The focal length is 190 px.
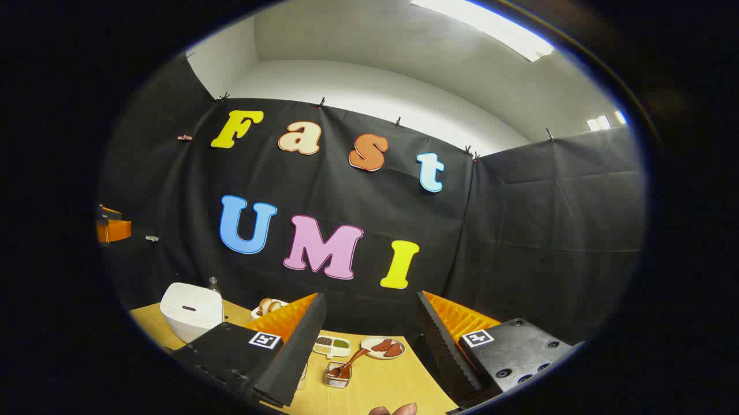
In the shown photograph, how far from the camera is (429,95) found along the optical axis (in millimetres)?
1507

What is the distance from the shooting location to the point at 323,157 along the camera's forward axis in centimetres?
94.3

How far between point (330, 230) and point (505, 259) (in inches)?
35.29

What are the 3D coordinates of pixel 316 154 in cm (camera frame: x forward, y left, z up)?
(95.0, 29.8, 35.8)

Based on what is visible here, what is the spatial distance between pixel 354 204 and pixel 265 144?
64.6cm

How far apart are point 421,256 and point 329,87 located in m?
1.489

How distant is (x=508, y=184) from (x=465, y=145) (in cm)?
57.2

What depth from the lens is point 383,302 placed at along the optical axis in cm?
89.0

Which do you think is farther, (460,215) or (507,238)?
(460,215)

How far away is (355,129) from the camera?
101.5 centimetres

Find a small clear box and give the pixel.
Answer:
(336,376)

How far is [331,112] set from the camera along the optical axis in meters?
1.003

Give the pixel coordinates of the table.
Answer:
[392,383]

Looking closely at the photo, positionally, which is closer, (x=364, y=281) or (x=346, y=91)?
(x=364, y=281)

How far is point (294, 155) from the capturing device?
91.6 cm

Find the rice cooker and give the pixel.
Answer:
(190,311)

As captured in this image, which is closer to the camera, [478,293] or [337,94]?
[478,293]

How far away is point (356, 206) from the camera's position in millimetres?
927

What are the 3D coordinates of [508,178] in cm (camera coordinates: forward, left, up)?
(85.3, -80.6, 21.6)

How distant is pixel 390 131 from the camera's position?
1.080m
